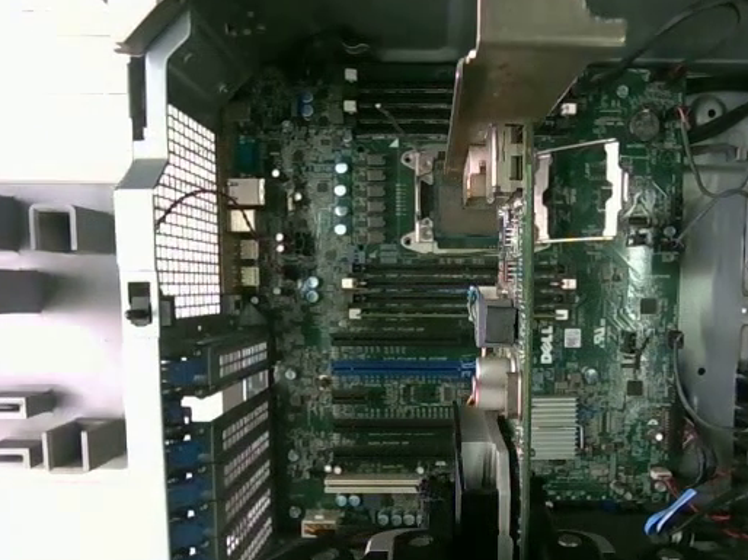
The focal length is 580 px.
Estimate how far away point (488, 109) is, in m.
0.120
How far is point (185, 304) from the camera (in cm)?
31.1
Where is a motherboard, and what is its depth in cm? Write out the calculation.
Location: (370, 252)
Opposite edges: (251, 299), (675, 299)
Size in the image = 675 − 251 = 424 px
Actual size ≈ 29.4 cm
Distance = focal length × actual size / size in the image = 580 × 29.4 / 424 = 40.2 cm
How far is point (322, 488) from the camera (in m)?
0.410
